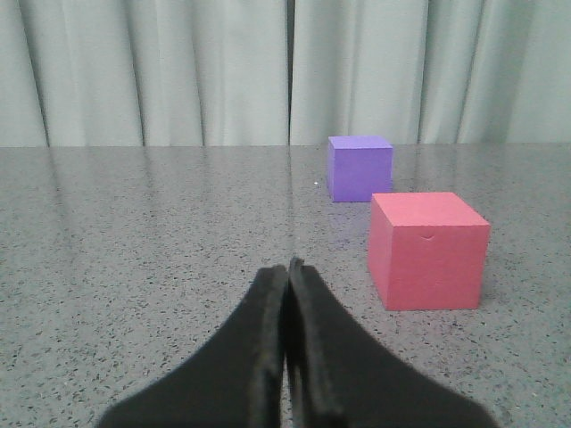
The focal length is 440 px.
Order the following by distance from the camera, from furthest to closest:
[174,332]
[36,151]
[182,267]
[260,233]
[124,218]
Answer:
1. [36,151]
2. [124,218]
3. [260,233]
4. [182,267]
5. [174,332]

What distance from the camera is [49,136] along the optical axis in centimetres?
71.3

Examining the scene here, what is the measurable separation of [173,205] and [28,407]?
270 mm

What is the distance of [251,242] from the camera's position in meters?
0.382

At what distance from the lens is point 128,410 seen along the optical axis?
2.22 inches

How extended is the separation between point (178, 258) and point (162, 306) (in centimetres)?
6.7

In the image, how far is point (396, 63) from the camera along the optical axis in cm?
67.6

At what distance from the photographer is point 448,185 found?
1.704 feet

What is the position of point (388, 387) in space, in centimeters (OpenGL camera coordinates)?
(1.5, -2.8, -6.4)

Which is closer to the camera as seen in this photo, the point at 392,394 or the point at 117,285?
the point at 392,394

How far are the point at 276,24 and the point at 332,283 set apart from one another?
46.6 cm

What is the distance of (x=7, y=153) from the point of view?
68.4 cm

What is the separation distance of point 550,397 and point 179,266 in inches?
9.96

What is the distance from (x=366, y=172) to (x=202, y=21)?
0.381 m

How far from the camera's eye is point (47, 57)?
670mm

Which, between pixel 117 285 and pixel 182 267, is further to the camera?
pixel 182 267

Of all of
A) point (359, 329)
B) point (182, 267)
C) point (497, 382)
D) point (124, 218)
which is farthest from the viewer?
point (124, 218)

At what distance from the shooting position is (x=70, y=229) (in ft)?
1.357

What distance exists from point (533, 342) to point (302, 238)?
0.191 m

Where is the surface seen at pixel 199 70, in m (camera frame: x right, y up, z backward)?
(-0.137, 0.195, -0.694)

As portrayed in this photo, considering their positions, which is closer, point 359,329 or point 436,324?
point 359,329

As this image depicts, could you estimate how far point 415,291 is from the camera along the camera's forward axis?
10.98 inches

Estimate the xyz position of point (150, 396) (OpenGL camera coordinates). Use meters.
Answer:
(-0.019, -0.028, -0.060)
